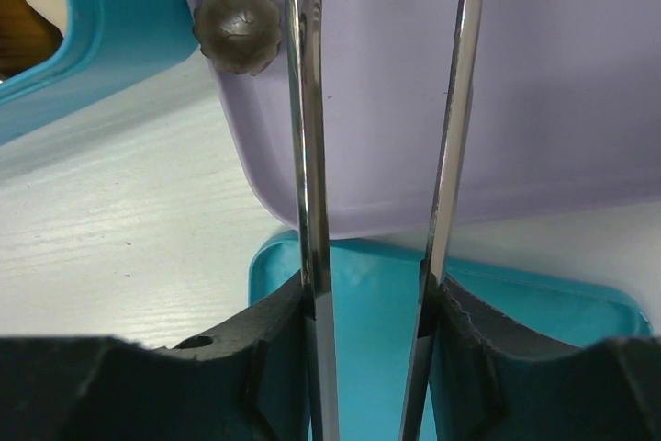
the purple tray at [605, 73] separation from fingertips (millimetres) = 108
